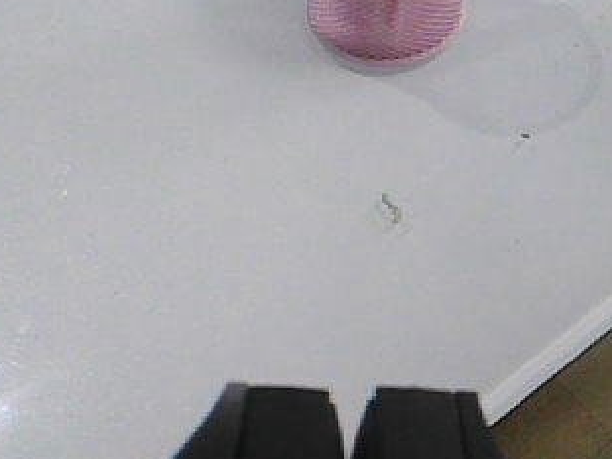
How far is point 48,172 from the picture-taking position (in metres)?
0.457

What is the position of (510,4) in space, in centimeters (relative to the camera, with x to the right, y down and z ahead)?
(10.6, -11.6, 49.6)

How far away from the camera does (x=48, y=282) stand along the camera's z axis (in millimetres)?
422

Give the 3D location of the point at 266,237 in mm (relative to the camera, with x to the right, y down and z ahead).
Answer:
(-17, 4, 427)

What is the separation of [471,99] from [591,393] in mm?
771

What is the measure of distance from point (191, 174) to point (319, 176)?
59 millimetres

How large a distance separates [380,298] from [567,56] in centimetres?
16.5

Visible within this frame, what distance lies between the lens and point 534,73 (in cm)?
46.9

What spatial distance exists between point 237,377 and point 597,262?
0.159 m

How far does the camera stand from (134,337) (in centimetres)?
40.4

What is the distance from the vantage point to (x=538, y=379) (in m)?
0.381

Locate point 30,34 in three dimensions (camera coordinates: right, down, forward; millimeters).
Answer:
(-142, -100, 509)

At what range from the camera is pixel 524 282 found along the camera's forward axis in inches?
15.90

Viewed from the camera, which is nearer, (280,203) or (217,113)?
(280,203)

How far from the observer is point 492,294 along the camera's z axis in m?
0.402

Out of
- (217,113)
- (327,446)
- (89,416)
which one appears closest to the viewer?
(327,446)

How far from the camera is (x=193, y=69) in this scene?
0.486 meters

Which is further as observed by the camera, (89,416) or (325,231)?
(325,231)

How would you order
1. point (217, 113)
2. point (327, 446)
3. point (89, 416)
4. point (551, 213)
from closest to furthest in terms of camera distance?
point (327, 446) < point (89, 416) < point (551, 213) < point (217, 113)

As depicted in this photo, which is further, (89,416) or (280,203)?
(280,203)

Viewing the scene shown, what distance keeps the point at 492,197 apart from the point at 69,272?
0.189 m

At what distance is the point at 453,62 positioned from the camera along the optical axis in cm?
47.7

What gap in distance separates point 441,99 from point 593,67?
0.077 m
